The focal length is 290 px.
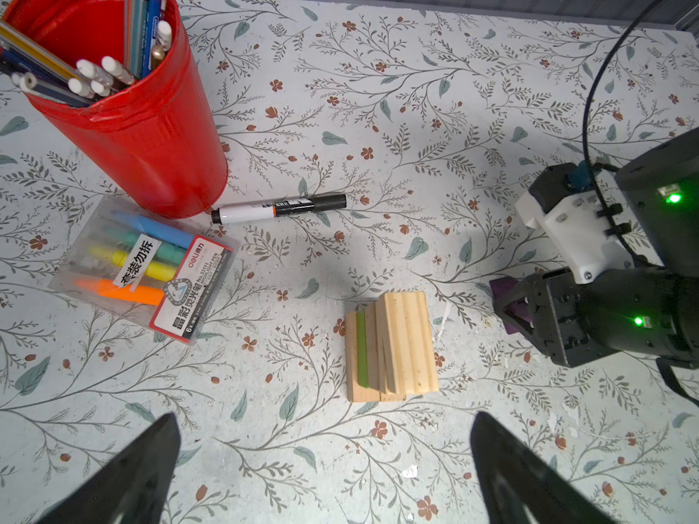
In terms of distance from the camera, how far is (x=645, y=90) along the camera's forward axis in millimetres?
499

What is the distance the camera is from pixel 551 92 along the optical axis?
460mm

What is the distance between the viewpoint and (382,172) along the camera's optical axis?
366mm

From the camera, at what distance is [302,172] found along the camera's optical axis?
34.5cm

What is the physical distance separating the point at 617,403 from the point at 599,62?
47.3 centimetres

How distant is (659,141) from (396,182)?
415mm

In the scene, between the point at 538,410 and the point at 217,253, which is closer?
the point at 217,253

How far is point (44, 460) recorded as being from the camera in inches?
8.85

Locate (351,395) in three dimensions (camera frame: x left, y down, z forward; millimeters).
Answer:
(-1, 112, 267)

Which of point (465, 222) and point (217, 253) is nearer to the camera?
point (217, 253)

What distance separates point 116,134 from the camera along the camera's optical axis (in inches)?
7.15

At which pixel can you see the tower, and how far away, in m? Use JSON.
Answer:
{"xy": [392, 344], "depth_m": 0.193}

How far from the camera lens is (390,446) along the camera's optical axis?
285 mm

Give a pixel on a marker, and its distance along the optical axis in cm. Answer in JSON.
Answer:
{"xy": [276, 208], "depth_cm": 31.0}

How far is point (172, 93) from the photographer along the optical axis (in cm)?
18.9

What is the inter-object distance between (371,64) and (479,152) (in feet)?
0.61

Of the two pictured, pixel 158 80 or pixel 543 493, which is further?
pixel 158 80

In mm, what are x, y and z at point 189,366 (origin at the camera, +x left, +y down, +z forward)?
(152, 92, 267)

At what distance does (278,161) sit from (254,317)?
0.17m
